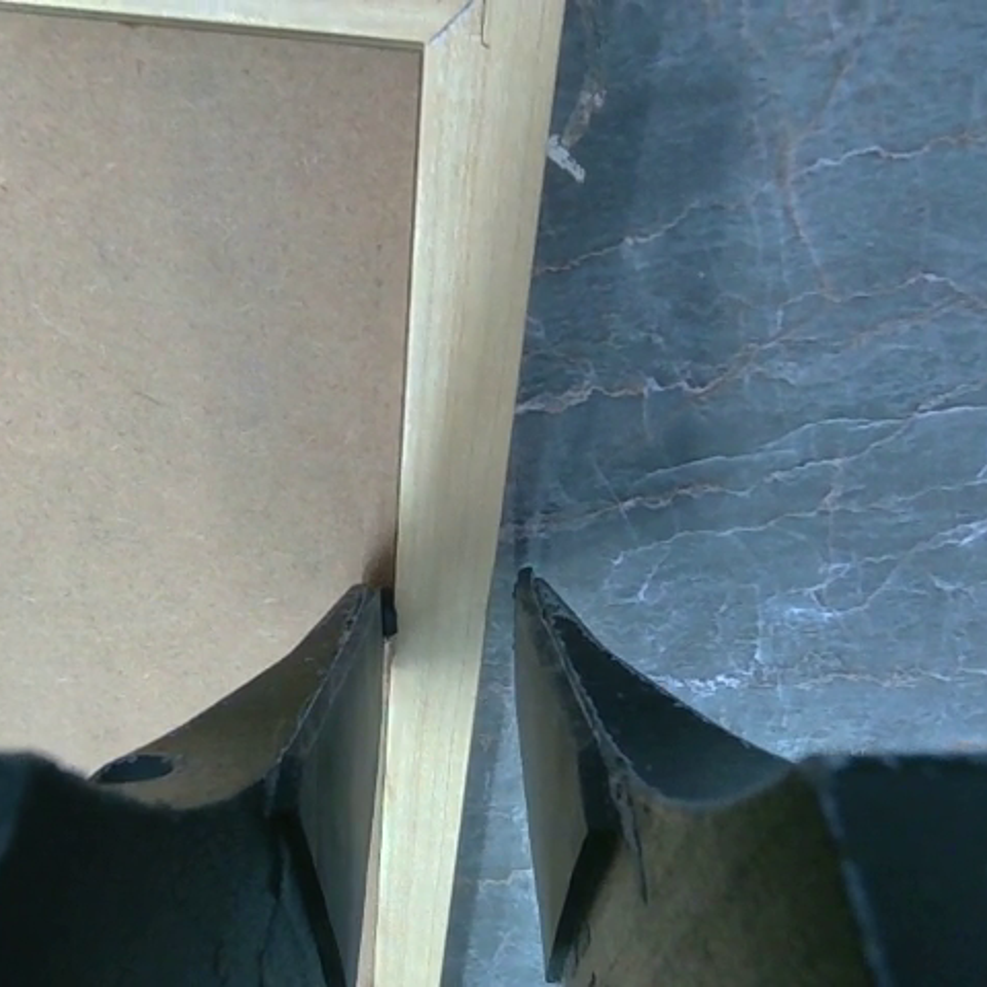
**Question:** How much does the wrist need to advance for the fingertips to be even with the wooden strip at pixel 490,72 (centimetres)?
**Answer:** 2.7 centimetres

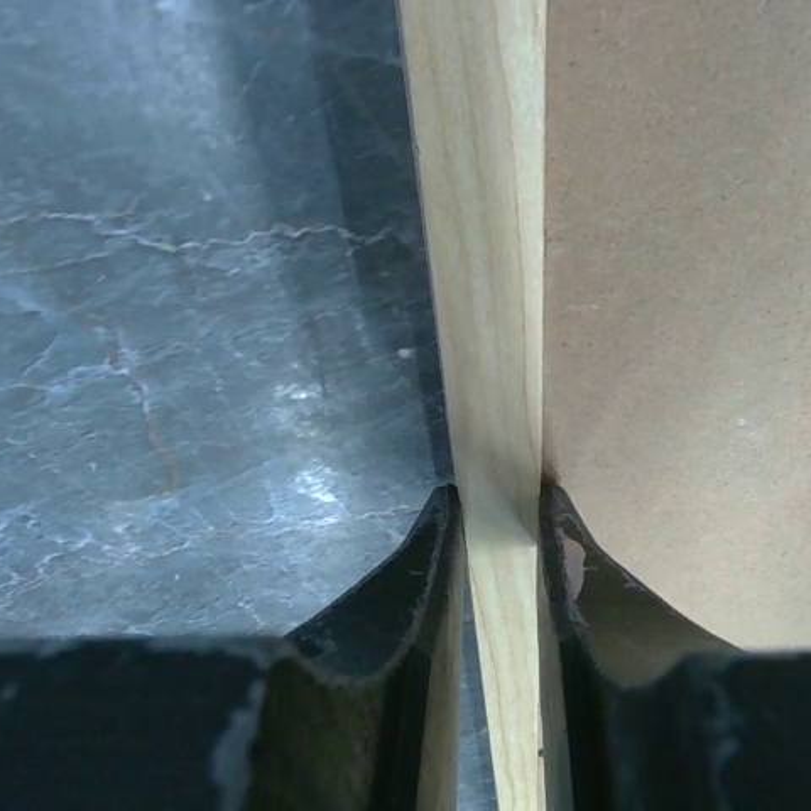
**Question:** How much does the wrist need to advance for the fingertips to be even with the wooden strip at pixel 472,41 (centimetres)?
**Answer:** 1.1 centimetres

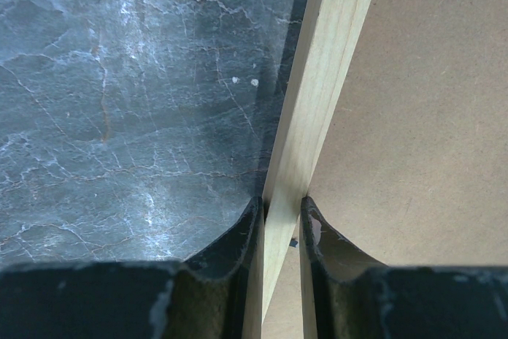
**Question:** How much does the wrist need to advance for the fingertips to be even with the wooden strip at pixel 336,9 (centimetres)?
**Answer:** 1.7 centimetres

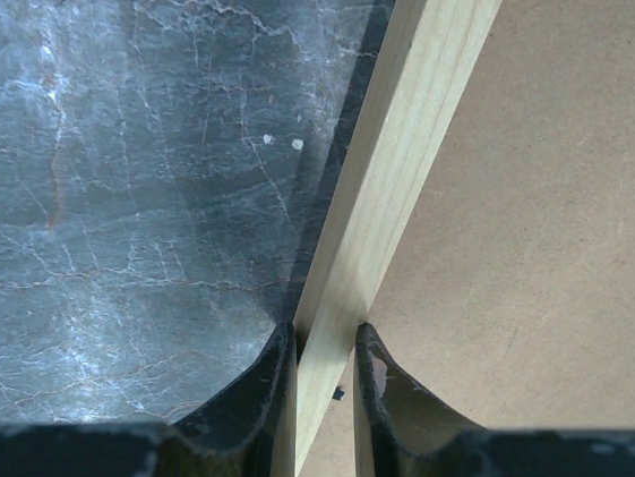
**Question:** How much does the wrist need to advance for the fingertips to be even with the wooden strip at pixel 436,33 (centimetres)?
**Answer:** 1.8 centimetres

